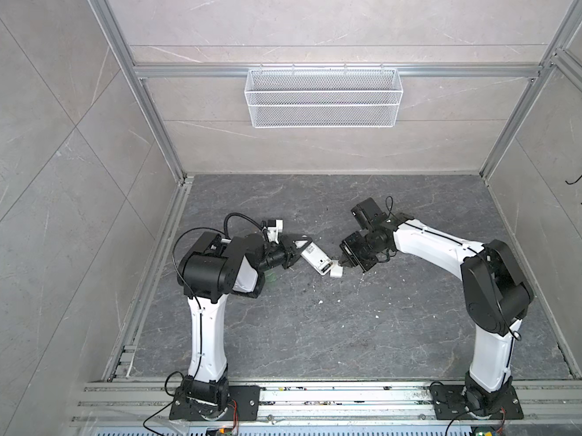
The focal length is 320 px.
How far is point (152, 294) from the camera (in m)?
0.94
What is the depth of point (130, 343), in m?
0.86
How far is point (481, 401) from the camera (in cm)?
65.1
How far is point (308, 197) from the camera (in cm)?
116.1
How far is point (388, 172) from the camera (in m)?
1.27
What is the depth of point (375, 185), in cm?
120.1
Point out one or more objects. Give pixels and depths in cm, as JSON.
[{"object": "white wire mesh basket", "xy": [270, 103], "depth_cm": 95.5}, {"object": "aluminium front rail", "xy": [549, 401], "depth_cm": 76.6}]
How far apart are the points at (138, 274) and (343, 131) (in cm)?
81.4
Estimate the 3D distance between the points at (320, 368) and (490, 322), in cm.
45.4
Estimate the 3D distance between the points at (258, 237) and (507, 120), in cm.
91.8
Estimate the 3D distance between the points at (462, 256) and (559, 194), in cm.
59.7
